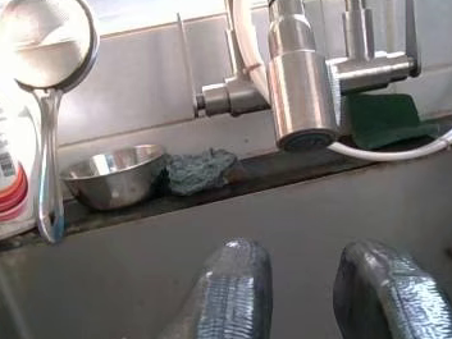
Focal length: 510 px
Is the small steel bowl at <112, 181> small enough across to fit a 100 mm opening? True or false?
True.
